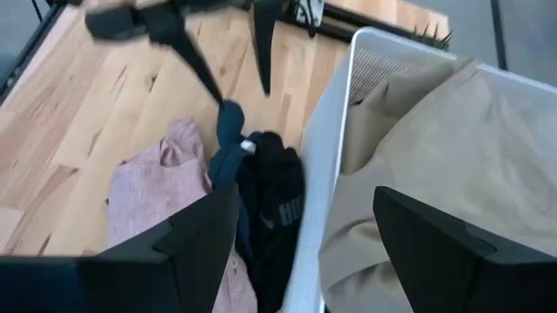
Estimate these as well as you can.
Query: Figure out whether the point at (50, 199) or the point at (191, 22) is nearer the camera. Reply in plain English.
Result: That's the point at (50, 199).
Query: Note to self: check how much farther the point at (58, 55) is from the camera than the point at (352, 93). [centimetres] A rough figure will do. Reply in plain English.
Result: The point at (58, 55) is 9 centimetres farther back.
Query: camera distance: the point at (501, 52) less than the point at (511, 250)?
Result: No.
